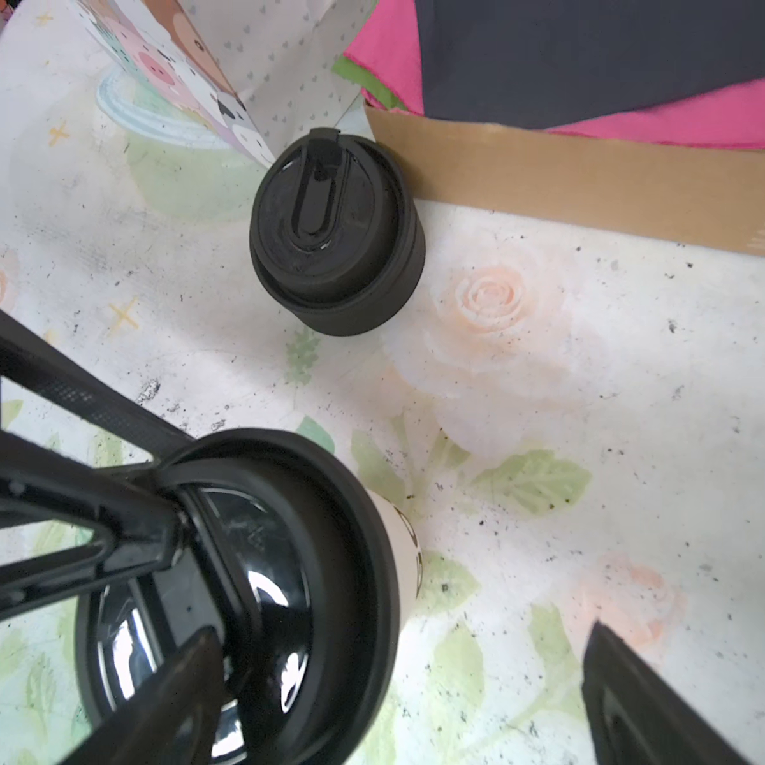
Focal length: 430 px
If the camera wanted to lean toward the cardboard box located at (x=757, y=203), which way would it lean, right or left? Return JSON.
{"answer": "right"}

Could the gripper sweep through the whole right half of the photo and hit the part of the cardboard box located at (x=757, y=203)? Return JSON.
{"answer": "yes"}

